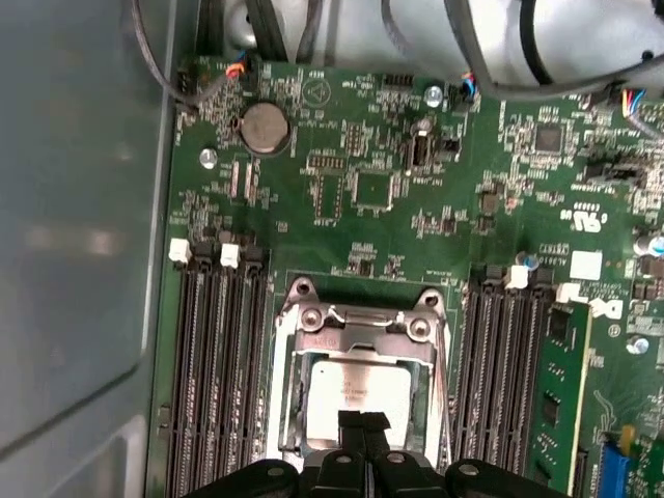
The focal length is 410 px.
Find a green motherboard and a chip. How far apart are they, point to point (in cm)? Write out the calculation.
Green motherboard: at (386, 196), depth ≈ 17.8 cm
Chip: at (547, 134), depth ≈ 17.7 cm
Offset in the image plane ≈ 7.5 cm
Depth offset = 17.8 - 17.7 = 0.1 cm
Distance = √(offset in the image plane² + depth offset²) = √(7.5² + 0.1²) = 7.5 cm
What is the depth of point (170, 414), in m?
0.18
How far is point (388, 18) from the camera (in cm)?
12.9
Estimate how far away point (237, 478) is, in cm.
9.7
